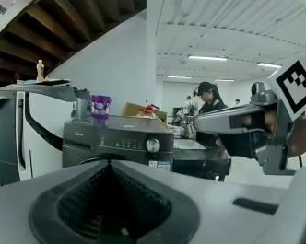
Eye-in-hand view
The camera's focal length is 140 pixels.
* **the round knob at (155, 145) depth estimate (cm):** 69
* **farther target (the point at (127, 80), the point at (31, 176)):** point at (127, 80)
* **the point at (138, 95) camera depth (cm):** 212
